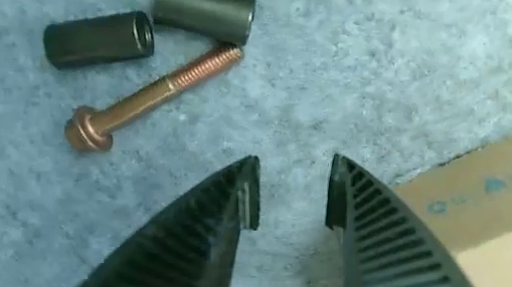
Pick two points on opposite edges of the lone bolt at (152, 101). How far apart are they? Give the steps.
Real size: about 6.8 cm
Endpoints: (67, 139), (228, 68)
Apparent size = sqrt((228 - 67)^2 + (139 - 68)^2) = 176 px
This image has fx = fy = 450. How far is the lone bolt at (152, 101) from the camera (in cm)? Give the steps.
Distance from the camera = focal length * real size / apparent size = 450 * 6.8 / 176 = 17.4 cm
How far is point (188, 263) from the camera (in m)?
0.087
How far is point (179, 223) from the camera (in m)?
0.098
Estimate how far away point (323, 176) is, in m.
0.199
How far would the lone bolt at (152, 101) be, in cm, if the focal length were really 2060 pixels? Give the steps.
Distance from the camera = focal length * real size / apparent size = 2060 * 6.8 / 176 = 79.6 cm
